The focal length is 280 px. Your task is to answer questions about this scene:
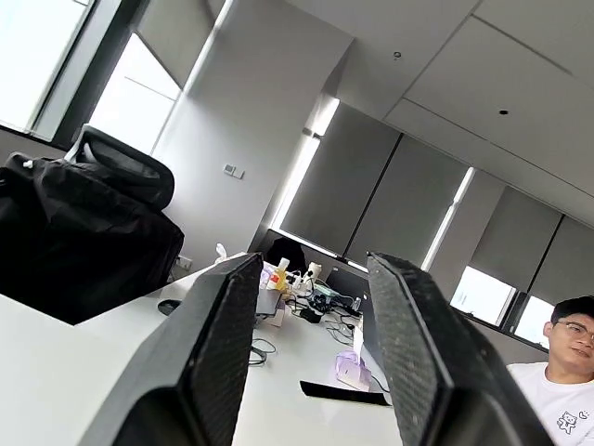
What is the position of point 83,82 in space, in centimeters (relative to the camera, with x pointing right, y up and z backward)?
(-108.8, 77.4, -136.4)

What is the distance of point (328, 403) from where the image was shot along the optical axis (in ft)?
2.13

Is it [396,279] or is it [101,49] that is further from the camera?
[101,49]

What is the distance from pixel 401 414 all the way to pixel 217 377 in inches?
1.77

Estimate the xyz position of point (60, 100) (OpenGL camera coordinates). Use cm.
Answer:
(-118.0, 67.5, -134.3)

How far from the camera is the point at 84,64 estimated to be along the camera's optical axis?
52.83 inches

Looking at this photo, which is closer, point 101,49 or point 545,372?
point 545,372

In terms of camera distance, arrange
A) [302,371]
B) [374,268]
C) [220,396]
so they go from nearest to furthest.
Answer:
[220,396] → [374,268] → [302,371]

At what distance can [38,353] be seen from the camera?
0.42 meters

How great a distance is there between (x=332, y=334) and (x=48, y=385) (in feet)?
2.94

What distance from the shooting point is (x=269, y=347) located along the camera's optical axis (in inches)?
31.13

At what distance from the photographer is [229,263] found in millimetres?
88

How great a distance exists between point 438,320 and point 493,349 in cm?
1.1

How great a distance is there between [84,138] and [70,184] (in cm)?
17.8

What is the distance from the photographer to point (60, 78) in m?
1.33

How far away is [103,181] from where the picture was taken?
0.75m

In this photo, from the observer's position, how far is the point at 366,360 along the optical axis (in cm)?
101.5

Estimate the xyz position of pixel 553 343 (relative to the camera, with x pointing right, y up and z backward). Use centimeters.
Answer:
(85.7, -35.3, -97.2)

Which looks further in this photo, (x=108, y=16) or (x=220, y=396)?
(x=108, y=16)

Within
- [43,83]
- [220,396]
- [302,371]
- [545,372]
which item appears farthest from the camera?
[43,83]

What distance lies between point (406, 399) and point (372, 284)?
0.04 meters

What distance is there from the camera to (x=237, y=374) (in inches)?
2.98

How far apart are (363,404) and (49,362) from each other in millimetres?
647
